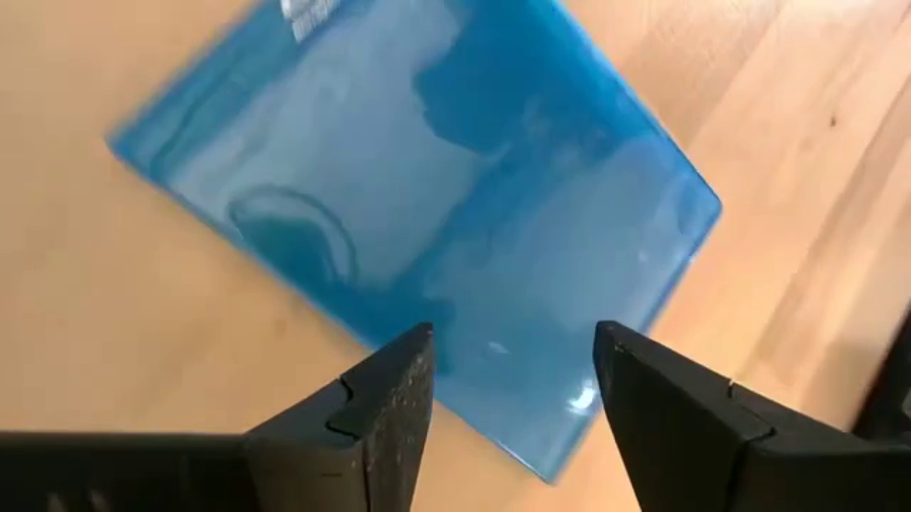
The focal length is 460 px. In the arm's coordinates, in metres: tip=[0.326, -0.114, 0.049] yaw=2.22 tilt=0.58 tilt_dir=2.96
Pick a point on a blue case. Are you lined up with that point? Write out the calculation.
Blue case: at (413, 142)
Spot straight below the gripper: (418, 320)
Gap right in the picture ~ -0.003 m
Gap up in the picture ~ 0.061 m
Picture right, in the arm's axes = (cos(yaw), sin(yaw)) = (cos(2.22), sin(2.22)) = (-0.605, 0.797)
Picture up, in the arm's axes = (-sin(yaw), cos(yaw)) = (-0.797, -0.605)
Move = gap right * picture right + gap up * picture up = -0.003 * (-0.605, 0.797) + 0.061 * (-0.797, -0.605) = (-0.047, -0.039) m
New position = tip + move = (0.326, -0.114) + (-0.047, -0.039) = (0.279, -0.153) m
Distance to move = sqrt((-0.047)**2 + (-0.039)**2) = 0.061 m
Lined up (within 0.02 m)? 0.061 >= 0.02, so no
